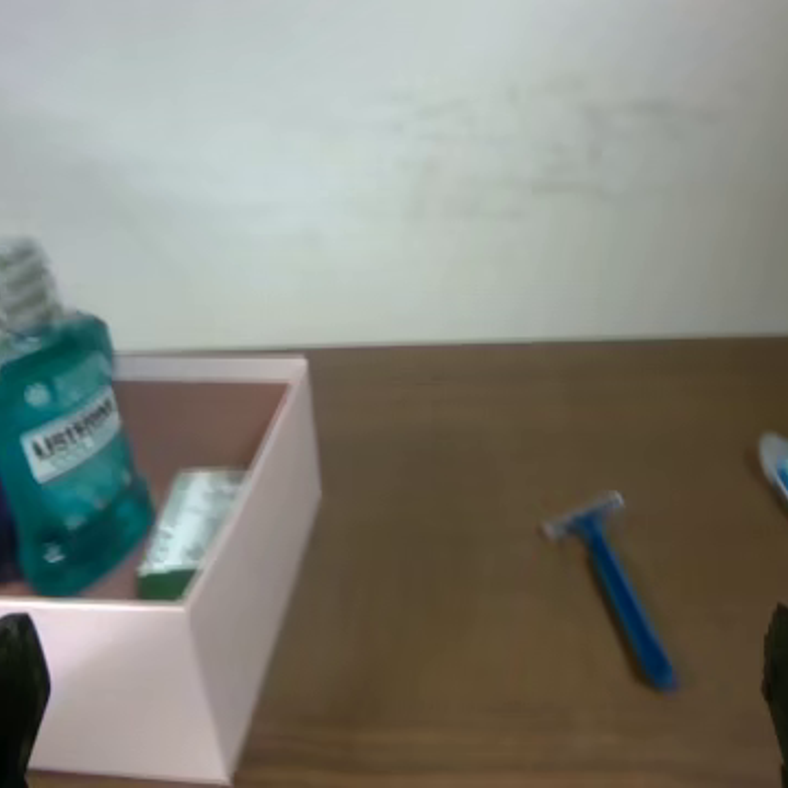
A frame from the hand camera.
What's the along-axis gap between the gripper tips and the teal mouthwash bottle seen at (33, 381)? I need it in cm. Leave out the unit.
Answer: 21.5
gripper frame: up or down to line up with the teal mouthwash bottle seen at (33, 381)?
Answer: down
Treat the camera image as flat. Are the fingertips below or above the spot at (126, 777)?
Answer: above
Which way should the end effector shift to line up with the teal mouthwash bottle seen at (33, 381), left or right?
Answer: left
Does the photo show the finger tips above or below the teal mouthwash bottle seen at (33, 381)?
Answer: below
